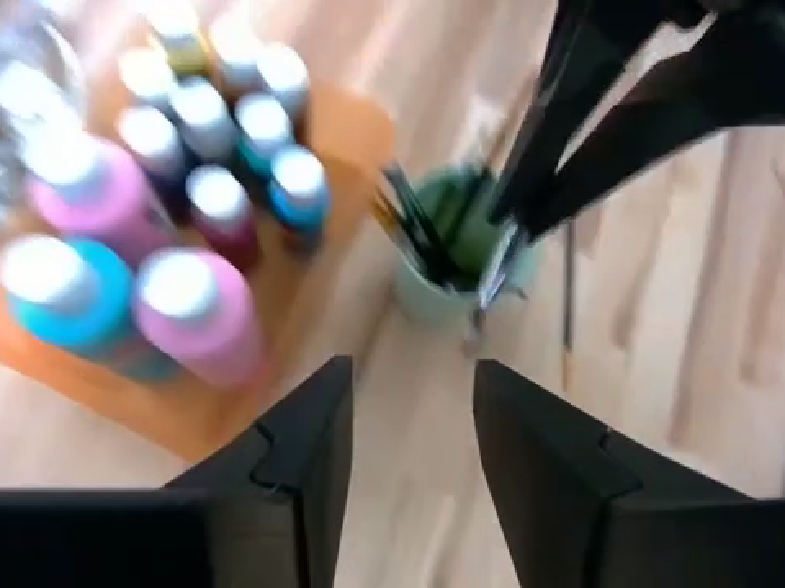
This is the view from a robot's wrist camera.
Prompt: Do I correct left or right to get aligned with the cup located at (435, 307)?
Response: Right.

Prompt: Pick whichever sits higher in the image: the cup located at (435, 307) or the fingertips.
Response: The cup located at (435, 307).

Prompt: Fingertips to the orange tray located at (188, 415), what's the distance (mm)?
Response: 288 mm.

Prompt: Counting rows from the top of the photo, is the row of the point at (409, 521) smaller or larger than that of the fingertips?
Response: Larger.

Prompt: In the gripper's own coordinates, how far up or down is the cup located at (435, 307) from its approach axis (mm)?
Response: Down 66 mm.

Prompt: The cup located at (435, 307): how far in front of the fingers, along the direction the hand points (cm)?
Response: 22.0 cm.

